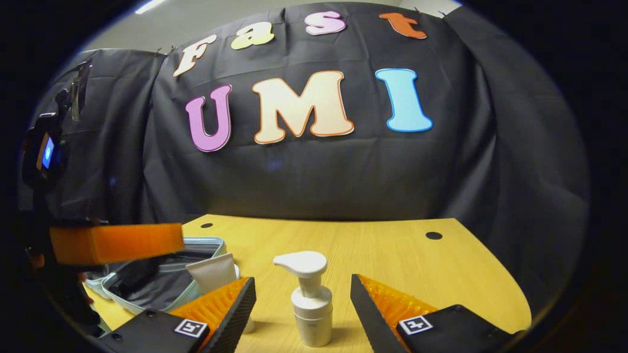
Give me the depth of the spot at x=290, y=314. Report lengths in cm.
I'd say 26.5cm.

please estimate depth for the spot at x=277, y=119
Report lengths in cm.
70.6cm from the camera.

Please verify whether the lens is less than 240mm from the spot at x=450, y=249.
No.

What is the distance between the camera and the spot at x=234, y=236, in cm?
61.3cm or so.

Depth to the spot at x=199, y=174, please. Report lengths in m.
0.788m from the camera.

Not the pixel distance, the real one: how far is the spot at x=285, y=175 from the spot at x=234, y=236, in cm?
That's roughly 32.3cm.

